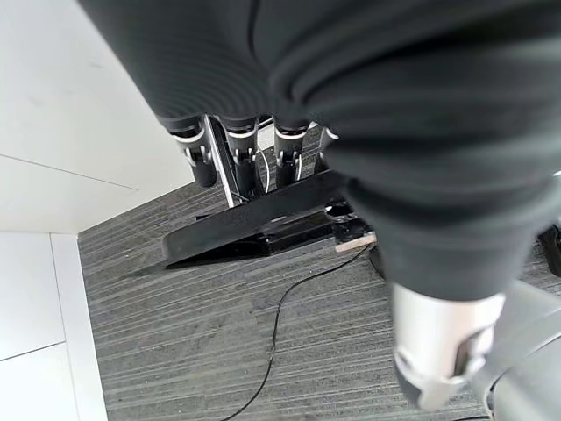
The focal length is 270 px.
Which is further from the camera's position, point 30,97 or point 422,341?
point 30,97

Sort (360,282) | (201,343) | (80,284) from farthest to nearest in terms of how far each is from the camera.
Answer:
(80,284), (201,343), (360,282)

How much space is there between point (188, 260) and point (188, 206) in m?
0.685

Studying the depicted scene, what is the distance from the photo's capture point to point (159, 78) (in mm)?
75

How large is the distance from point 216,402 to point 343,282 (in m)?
0.502

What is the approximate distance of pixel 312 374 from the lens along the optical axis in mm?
697

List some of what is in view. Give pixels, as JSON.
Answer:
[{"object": "grey striped floor", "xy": [220, 351]}]

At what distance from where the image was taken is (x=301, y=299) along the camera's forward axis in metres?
0.712

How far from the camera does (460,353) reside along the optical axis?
0.253ft

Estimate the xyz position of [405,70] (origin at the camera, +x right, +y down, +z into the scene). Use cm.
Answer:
(1.9, -2.5, 4.4)

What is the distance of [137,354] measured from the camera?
0.856 meters

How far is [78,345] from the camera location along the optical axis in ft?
2.876

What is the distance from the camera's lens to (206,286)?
0.791 metres

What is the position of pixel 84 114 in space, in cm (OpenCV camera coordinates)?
(-36.1, -19.7, 48.2)

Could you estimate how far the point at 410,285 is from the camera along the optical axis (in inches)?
2.71

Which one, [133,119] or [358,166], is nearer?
[358,166]

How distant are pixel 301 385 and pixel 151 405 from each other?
0.496m

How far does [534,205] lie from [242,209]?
111mm
